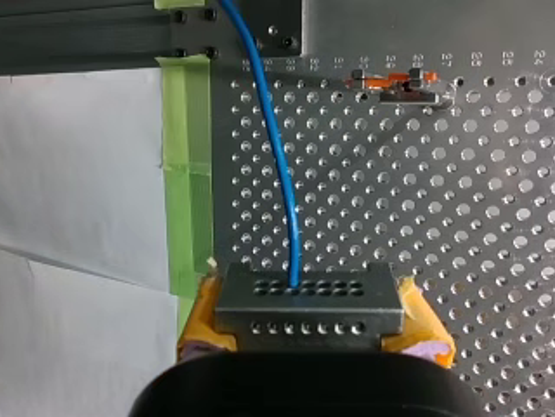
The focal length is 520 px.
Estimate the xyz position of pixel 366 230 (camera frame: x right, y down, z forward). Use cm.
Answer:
(7.1, 1.7, 41.1)

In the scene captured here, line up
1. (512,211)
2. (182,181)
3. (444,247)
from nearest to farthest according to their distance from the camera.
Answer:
(512,211) < (444,247) < (182,181)

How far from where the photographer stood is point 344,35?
1.300 feet

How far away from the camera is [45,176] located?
55.6 centimetres

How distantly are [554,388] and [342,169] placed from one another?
22.4 centimetres

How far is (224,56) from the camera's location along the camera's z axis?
44.1 centimetres

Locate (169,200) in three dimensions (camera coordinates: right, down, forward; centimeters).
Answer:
(-10.0, -0.7, 48.8)

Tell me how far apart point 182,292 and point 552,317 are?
315mm

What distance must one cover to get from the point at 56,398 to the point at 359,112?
49.3 cm

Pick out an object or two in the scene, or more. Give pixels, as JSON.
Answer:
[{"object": "blue cable", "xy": [278, 157]}, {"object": "connector", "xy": [309, 301]}]

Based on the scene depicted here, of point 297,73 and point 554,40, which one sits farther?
point 297,73

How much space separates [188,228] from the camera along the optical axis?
0.48m

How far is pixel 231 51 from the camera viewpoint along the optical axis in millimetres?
437

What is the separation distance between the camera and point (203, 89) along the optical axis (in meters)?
0.45

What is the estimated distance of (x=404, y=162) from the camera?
0.39 m

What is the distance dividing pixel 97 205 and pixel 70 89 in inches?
4.52

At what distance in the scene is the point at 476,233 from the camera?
37.6 centimetres

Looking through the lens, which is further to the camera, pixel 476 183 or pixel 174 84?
pixel 174 84
